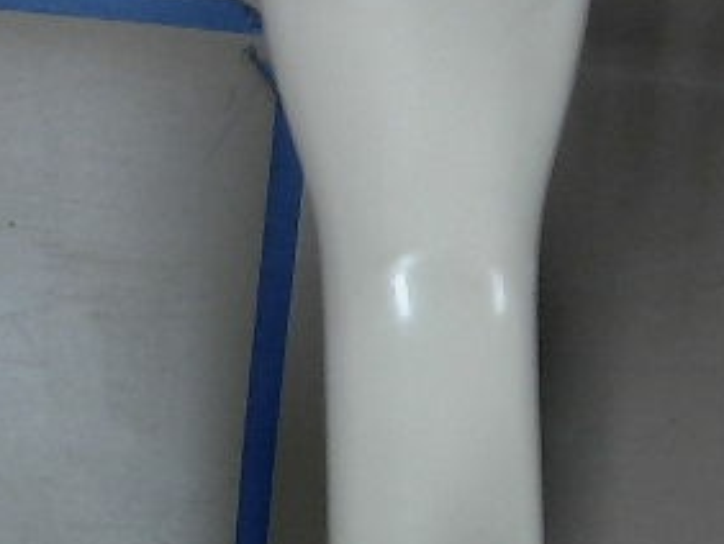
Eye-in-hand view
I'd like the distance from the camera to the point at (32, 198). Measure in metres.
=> 0.347m
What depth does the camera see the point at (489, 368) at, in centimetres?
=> 14.1cm
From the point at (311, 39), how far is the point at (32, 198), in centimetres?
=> 21.9cm
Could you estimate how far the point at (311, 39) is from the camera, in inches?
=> 5.8in
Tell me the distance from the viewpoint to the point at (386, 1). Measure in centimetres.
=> 14.2cm
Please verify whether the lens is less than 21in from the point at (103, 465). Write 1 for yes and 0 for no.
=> 1
